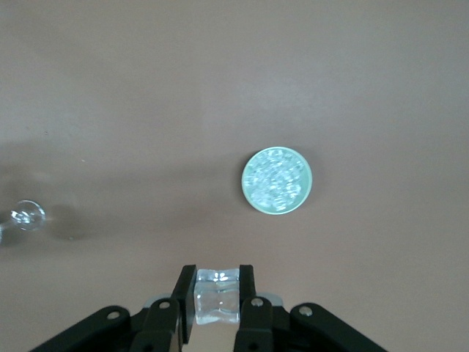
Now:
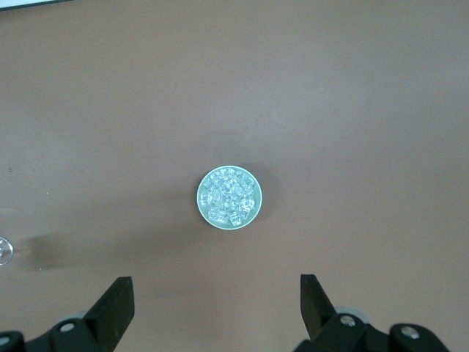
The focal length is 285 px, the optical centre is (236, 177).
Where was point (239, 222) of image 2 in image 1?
[283, 207]
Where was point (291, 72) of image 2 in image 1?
[353, 52]
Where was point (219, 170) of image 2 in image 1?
[267, 151]
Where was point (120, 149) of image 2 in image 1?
[163, 120]
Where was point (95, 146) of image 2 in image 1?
[137, 114]
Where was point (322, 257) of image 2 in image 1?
[362, 250]
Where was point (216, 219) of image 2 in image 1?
[259, 202]
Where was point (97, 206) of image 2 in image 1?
[134, 178]
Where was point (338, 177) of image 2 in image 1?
[389, 169]
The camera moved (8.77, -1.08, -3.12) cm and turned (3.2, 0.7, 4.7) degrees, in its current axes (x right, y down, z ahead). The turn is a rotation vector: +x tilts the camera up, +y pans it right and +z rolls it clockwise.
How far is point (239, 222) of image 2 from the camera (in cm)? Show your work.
Match in image 1: (283, 207)
Lens distortion: small
Without the rotation = (283, 207) rotated by (-3.2, -0.7, -4.7) degrees = (283, 219)
Disparity in x = 283 - 239 = 44 px
Pixels from centre = 283 - 236 = 47 px
Depth = (focal length * move right - pixels from centre * move ahead) / disparity = (285 * 8.77 - 47 * (-3.12)) / 44 = (2499.45 - (-146.64)) / 44 = 2646.09 / 44 = 60.1 cm
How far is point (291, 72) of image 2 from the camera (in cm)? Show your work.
Match in image 1: (353, 52)
Lens distortion: small
Without the rotation = (353, 52) rotated by (-3.2, -0.7, -4.7) degrees = (337, 62)
Disparity in x = 337 - 291 = 46 px
Pixels from centre = 337 - 236 = 101 px
Depth = (focal length * move right - pixels from centre * move ahead) / disparity = (285 * 8.77 - 101 * (-3.12)) / 46 = (2499.45 - (-315.12)) / 46 = 2814.57 / 46 = 61.2 cm
